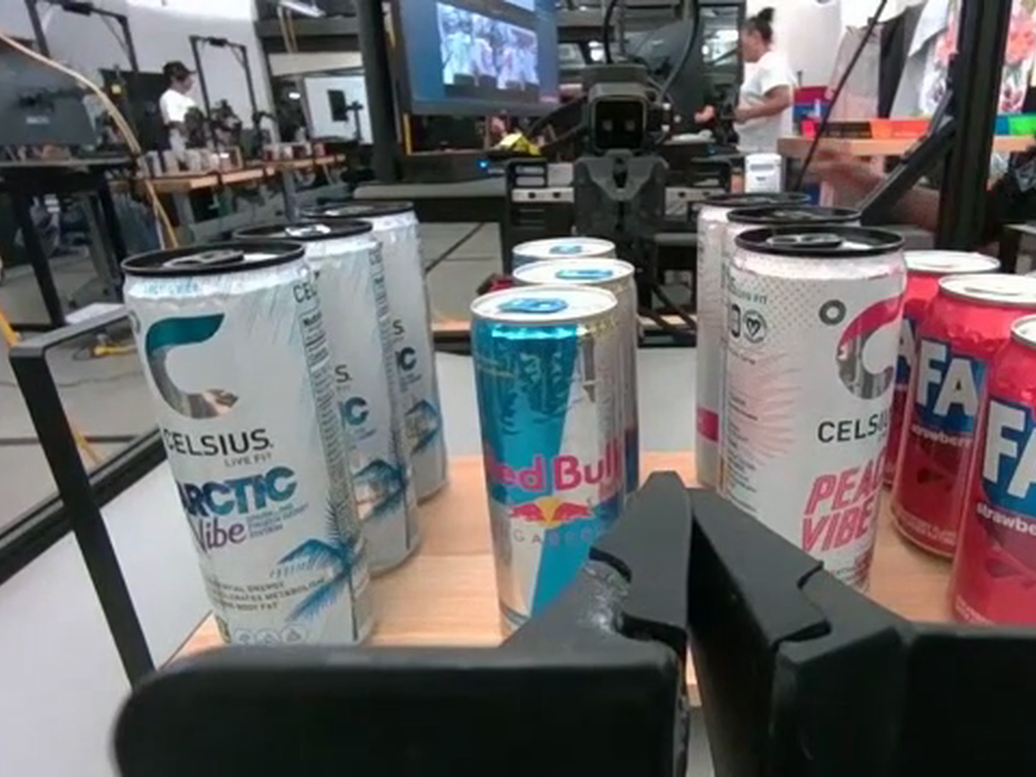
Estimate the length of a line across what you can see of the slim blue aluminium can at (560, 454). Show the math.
Actual size: about 4.9 cm
Edge pixels: (486, 462), (619, 448)
Size in the image = sqrt((619 - 486)^2 + (462 - 448)^2) = 134 px
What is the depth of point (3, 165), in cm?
334.2
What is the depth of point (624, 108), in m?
0.56
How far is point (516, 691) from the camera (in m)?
0.03
